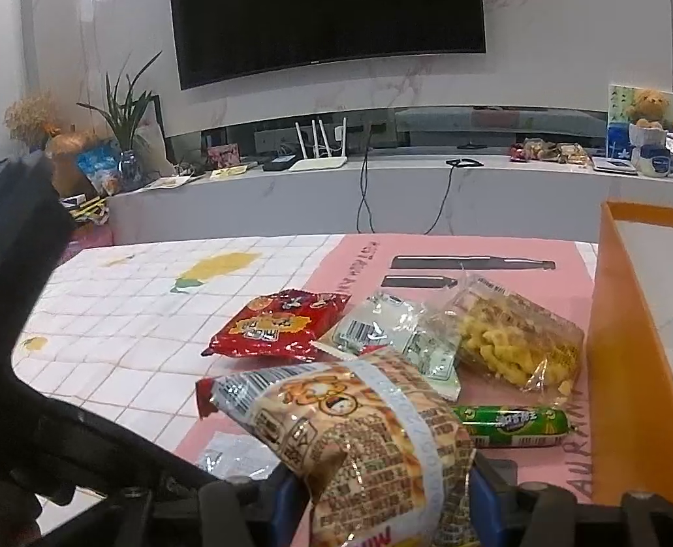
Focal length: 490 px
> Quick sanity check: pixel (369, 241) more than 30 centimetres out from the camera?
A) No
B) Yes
B) Yes
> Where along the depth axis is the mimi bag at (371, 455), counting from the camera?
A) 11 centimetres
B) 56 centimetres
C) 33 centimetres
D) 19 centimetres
A) 11 centimetres
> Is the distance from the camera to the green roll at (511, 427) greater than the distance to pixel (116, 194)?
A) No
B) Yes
A) No
